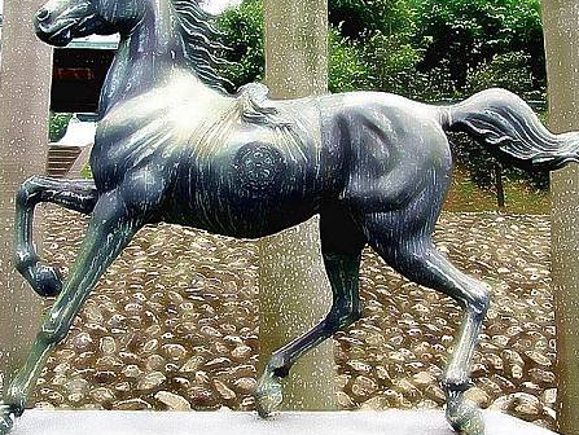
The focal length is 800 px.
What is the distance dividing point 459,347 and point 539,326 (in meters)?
4.01

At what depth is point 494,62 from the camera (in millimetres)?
9404

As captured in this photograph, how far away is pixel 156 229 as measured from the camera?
26.4ft

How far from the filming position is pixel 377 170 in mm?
2355

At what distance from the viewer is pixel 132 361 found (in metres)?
5.27

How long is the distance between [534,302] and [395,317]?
4.06 feet

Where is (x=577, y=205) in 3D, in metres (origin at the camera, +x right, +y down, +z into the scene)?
(1.35, -0.06, 3.78)

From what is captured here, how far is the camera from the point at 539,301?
6560 millimetres

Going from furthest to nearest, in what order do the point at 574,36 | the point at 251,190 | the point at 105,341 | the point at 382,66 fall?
the point at 382,66 > the point at 105,341 > the point at 574,36 > the point at 251,190

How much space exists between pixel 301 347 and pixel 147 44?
112 centimetres

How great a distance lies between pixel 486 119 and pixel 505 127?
0.06 meters

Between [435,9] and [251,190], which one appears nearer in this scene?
[251,190]

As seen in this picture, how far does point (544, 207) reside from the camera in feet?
31.2

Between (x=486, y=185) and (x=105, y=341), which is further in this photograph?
(x=486, y=185)

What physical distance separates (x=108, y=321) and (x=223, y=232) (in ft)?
11.7

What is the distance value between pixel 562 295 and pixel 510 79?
559 centimetres

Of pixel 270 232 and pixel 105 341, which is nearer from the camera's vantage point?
pixel 270 232

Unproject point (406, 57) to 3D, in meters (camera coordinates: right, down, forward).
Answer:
(1.33, -1.83, 9.13)

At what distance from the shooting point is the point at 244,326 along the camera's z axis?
19.2ft

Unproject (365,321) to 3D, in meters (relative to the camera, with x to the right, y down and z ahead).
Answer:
(0.57, 0.78, 6.05)

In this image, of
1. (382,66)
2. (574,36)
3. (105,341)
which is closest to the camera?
(574,36)

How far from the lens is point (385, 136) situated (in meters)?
2.36

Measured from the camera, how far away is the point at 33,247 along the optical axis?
8.18 ft
